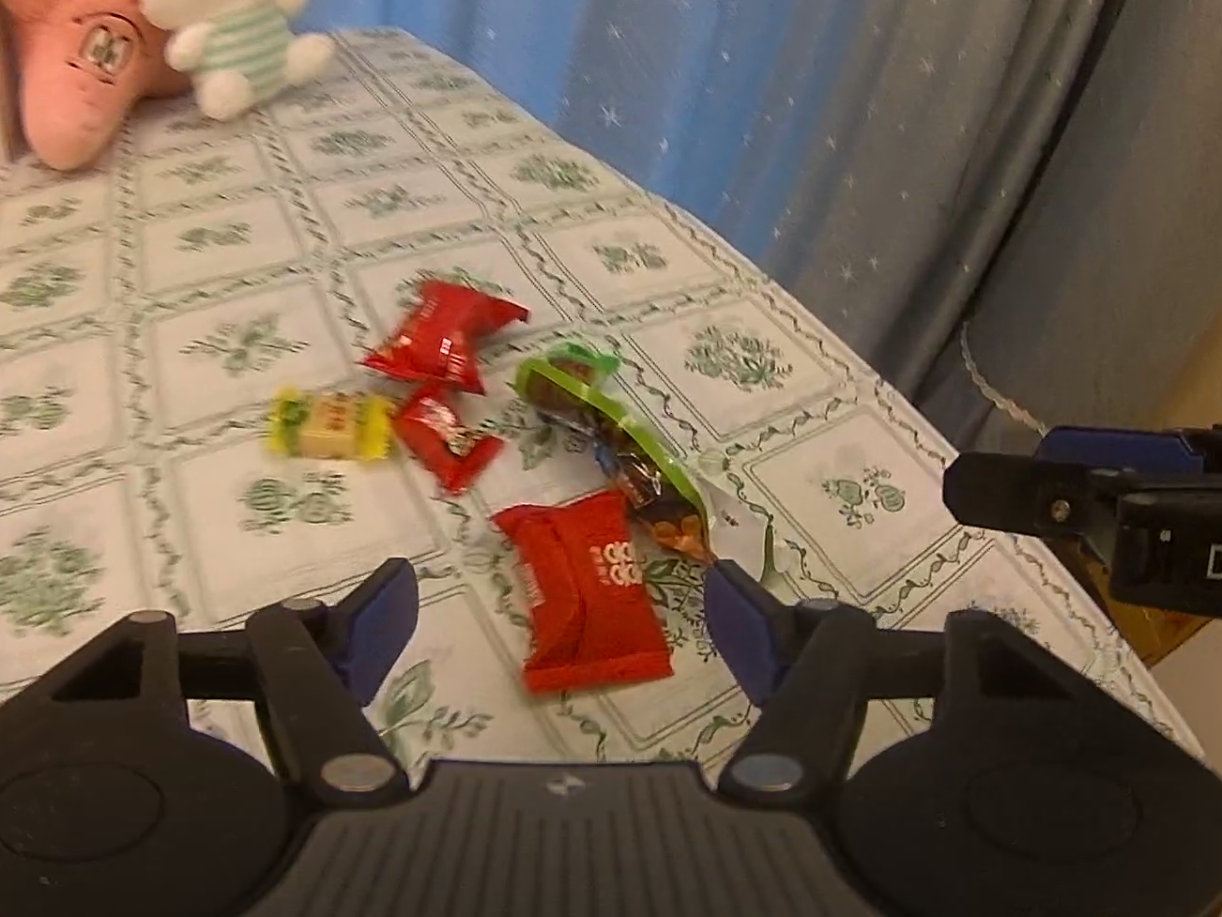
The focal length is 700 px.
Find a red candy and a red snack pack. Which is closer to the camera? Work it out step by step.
Red candy: pixel (428, 424), depth ~ 24.0 cm
Red snack pack: pixel (594, 628), depth ~ 19.8 cm
Depths: 19.8 < 24.0
Closer: red snack pack
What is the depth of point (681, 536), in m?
0.225
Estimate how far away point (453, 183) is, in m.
0.392
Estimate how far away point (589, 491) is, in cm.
25.3
